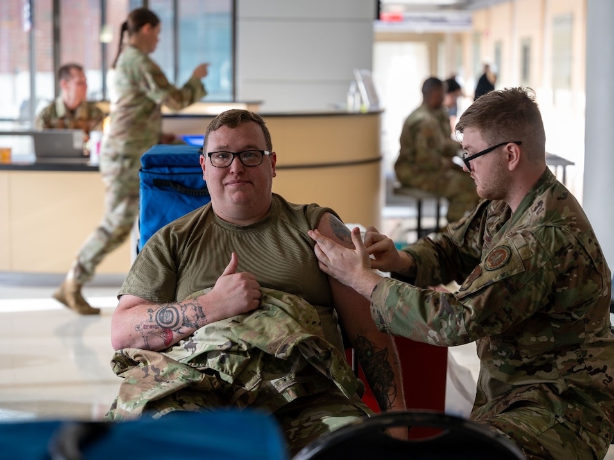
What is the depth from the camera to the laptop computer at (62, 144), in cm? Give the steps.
Opposite edges: (33, 143), (85, 143)
True size across the view ≈ 35.2 cm
Apparent size = 85 − 33 = 52 px
Focal length ≈ 820 px
Depth = focal length × true size ÷ apparent size = 820 × 35.2 ÷ 52 = 555.1 cm
